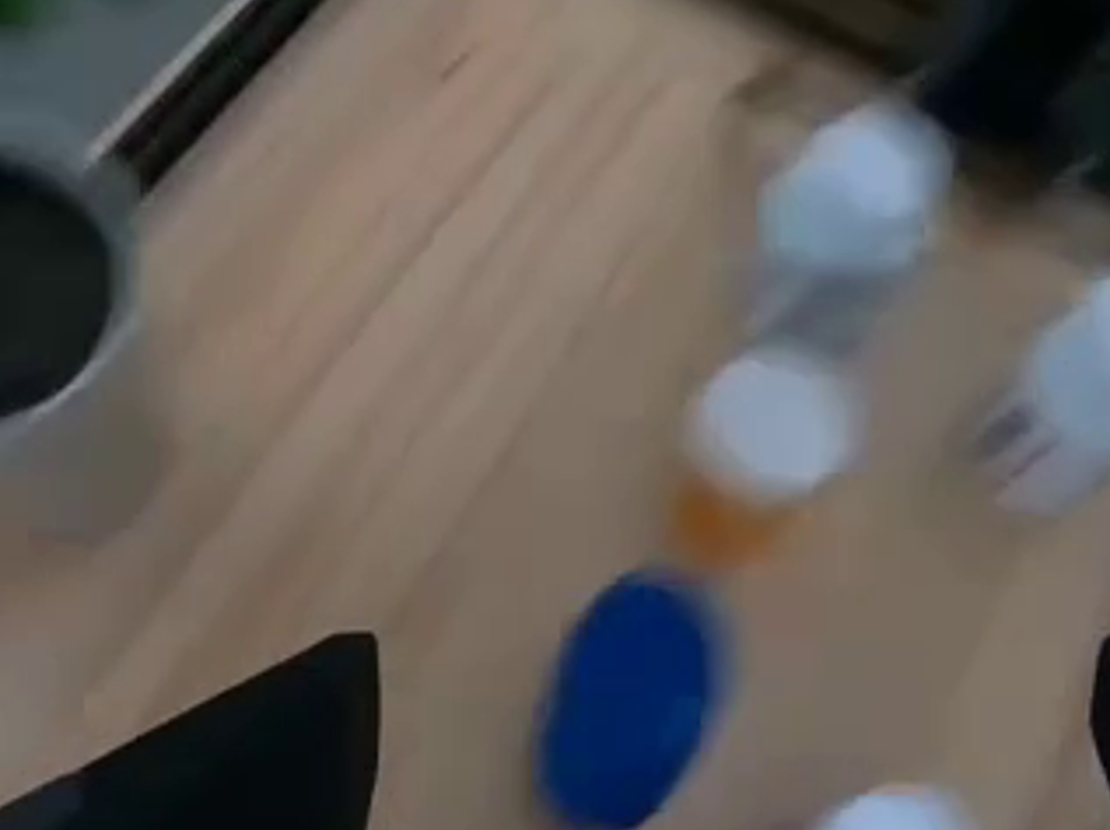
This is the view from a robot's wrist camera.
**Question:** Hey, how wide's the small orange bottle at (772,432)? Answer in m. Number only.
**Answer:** 0.043

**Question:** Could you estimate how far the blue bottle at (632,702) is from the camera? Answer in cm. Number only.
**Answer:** 26.7

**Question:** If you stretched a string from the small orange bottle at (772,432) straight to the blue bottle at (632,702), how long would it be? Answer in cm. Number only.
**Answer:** 10.0

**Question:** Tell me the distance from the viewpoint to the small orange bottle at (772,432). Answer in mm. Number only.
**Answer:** 330

